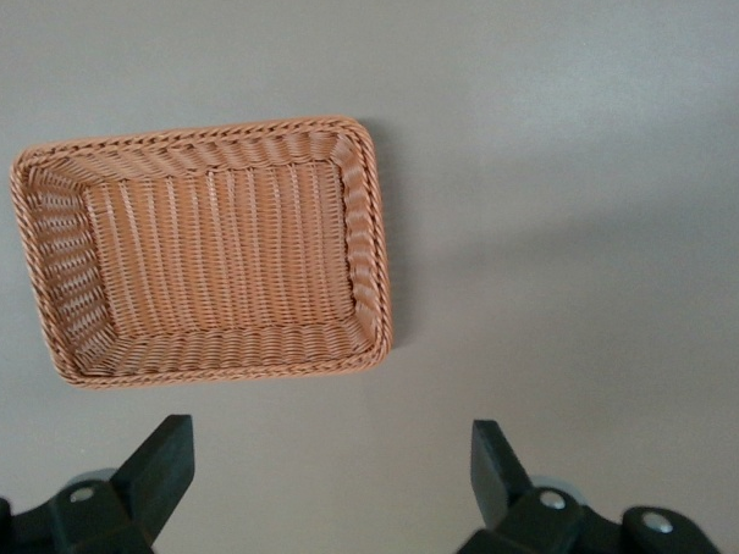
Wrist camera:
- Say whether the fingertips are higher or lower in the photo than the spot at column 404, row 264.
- In the photo, the fingertips appear lower than the spot at column 404, row 264.
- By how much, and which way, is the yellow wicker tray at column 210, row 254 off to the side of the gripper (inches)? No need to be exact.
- Estimate: 6 in left.
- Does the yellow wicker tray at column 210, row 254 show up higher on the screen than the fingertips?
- Yes.
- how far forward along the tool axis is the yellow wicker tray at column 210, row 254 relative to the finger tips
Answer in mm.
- 349 mm forward.
